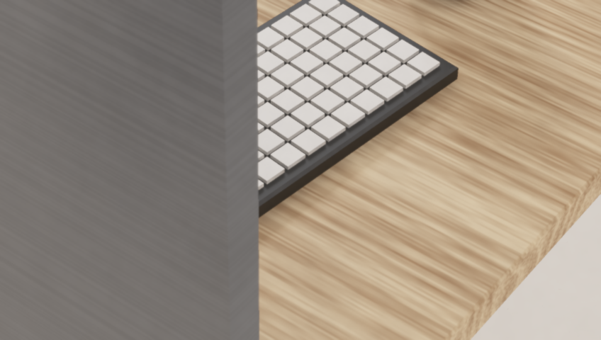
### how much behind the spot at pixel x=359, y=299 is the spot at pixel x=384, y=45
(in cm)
Estimated 15.0 centimeters.

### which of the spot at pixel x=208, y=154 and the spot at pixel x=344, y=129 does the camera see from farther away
The spot at pixel x=344, y=129 is farther.

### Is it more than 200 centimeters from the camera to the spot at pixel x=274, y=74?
No.

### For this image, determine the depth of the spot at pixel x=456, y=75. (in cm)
Close to 113.0 centimeters.

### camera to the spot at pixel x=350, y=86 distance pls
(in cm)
Roughly 110.3 centimeters from the viewpoint.

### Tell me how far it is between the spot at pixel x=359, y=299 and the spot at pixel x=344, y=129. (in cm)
Approximately 13.8 centimeters.

